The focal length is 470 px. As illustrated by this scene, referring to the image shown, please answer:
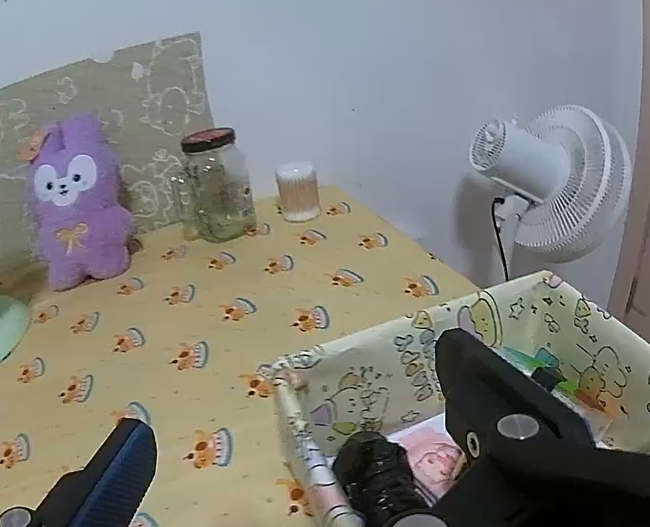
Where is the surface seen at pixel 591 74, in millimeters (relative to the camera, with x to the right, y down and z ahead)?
(617, -454, 897)

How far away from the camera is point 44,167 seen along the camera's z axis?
20.47 inches

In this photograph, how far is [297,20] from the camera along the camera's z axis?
633 millimetres

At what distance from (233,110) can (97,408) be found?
1.531ft

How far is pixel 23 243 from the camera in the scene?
0.60 m

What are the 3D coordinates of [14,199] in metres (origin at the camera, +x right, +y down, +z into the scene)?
(-0.453, -0.101, 0.569)

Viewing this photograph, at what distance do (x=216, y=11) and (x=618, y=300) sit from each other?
1.30 m

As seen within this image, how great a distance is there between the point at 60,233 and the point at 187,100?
0.26 meters

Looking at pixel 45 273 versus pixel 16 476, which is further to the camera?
pixel 45 273

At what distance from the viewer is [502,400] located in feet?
0.28

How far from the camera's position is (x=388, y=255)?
530 mm

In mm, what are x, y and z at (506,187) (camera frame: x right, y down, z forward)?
(300, -129, 728)

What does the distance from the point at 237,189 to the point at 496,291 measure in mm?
405

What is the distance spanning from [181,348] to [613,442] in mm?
369

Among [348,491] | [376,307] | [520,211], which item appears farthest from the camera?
[520,211]

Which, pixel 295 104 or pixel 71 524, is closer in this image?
pixel 71 524

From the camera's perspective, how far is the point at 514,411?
8.0cm

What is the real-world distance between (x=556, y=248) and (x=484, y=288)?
339 millimetres

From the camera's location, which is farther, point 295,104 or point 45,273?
point 295,104

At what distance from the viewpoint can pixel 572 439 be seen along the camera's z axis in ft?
0.21

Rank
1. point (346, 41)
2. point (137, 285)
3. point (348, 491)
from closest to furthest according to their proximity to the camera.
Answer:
point (348, 491), point (137, 285), point (346, 41)

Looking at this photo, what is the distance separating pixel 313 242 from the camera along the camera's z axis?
0.58 metres

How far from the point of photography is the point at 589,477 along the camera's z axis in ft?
0.18
